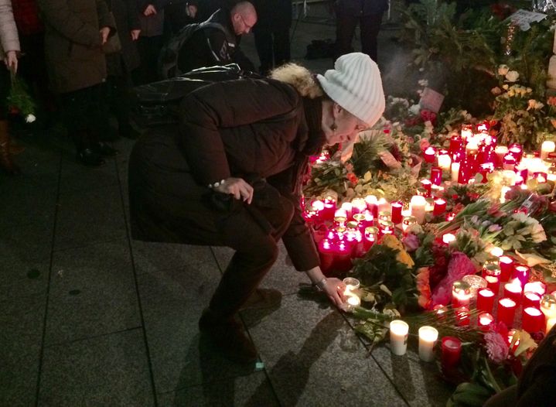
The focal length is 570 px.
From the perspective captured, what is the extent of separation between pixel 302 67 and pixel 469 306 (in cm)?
150

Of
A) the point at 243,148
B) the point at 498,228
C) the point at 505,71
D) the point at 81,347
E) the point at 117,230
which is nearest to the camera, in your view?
the point at 243,148

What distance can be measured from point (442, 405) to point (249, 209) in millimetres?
1201

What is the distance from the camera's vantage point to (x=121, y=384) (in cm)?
269

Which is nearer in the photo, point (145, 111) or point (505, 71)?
point (145, 111)

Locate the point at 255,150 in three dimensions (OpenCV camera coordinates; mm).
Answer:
(-96, -227, 2453)

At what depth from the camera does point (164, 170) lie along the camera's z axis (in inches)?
96.2

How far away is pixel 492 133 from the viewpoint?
5.36 m

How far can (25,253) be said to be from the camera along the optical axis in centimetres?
397

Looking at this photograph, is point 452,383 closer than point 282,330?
Yes

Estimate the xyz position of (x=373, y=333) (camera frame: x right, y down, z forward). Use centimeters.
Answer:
(48, 66, 288)

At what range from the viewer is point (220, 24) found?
462 centimetres

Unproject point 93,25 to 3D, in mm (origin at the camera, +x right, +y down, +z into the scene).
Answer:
(-1641, -1582, 5098)

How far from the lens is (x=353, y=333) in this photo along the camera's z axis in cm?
297

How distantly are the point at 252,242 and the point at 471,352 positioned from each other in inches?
45.7

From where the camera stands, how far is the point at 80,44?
16.6 feet

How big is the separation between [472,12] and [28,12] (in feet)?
15.2

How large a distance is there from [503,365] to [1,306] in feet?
9.05

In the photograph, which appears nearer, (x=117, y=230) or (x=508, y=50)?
(x=117, y=230)

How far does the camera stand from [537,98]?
505 cm

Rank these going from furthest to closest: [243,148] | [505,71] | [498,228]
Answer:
1. [505,71]
2. [498,228]
3. [243,148]

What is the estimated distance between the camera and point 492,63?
551cm

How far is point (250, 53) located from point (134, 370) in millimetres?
9413
